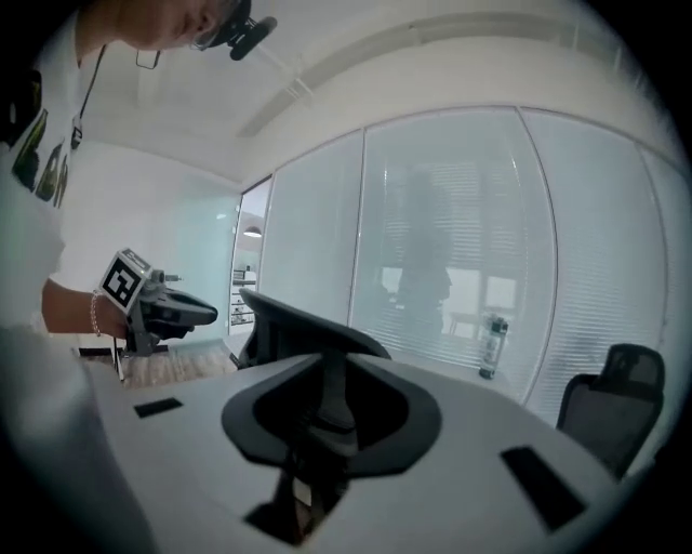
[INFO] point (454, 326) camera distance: 69.6 centimeters.
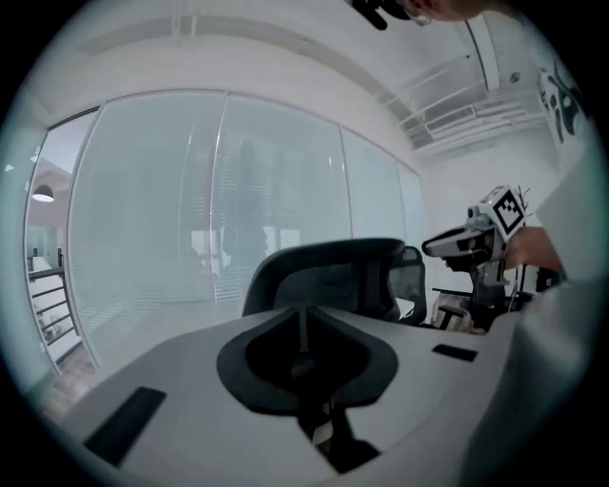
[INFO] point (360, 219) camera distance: 131.4 centimeters.
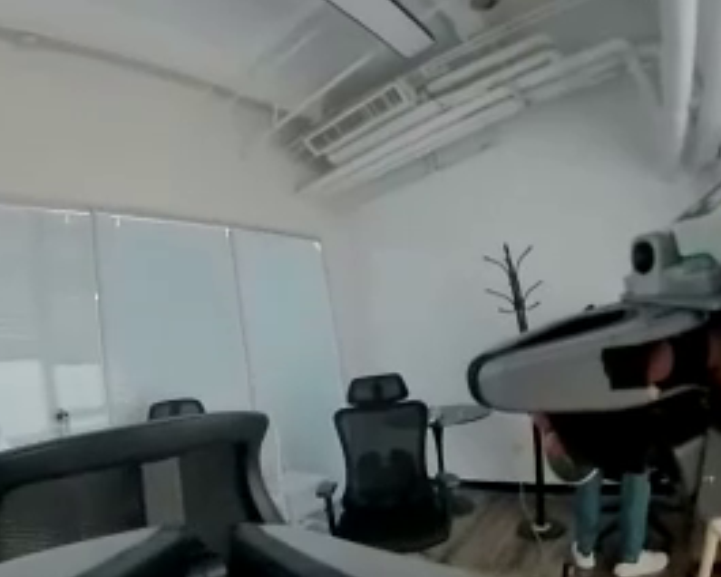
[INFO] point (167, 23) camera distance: 241.2 centimeters.
